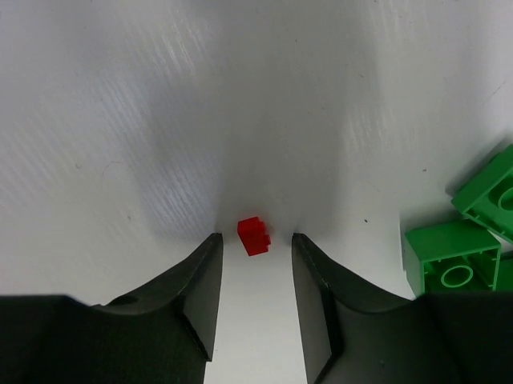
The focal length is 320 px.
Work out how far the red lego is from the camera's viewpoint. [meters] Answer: 0.142
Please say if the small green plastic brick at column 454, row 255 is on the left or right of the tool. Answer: right
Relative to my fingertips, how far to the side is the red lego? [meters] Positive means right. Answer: -0.002
